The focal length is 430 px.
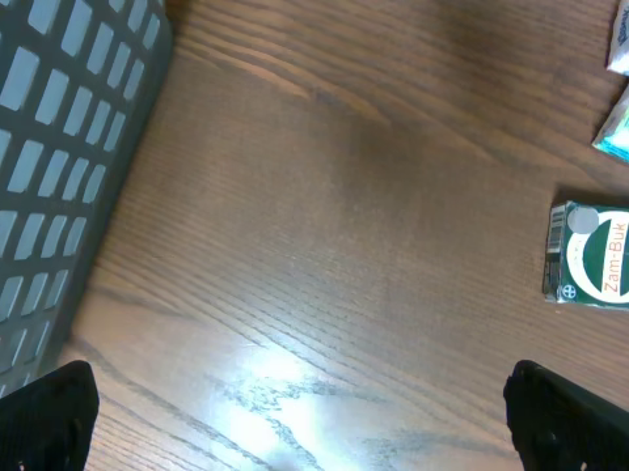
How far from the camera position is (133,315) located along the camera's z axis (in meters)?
0.312

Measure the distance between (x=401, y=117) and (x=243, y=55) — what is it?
0.126 metres

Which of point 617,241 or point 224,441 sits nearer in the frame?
point 617,241

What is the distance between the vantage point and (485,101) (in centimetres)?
30.0

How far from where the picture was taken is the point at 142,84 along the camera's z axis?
284 millimetres

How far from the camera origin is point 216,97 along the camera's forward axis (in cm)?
31.6

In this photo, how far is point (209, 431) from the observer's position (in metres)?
0.303

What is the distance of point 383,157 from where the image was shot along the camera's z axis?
11.94 inches

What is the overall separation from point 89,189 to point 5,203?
7.3 cm

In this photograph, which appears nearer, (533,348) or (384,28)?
(533,348)

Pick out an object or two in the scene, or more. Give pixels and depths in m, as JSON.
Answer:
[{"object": "green round-label Zam-Buk box", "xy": [611, 257], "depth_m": 0.264}]

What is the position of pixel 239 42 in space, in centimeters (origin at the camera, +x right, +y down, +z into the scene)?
(-5.7, -14.5, 31.7)

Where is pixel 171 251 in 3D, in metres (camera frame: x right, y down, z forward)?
(-0.107, 0.012, 0.312)

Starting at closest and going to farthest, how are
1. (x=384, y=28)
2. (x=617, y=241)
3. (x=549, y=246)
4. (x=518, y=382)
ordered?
(x=518, y=382), (x=617, y=241), (x=549, y=246), (x=384, y=28)

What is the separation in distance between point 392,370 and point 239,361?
0.108m

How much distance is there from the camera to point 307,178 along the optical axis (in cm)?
30.7

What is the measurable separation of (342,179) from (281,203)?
1.86 inches

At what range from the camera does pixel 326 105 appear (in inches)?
12.15
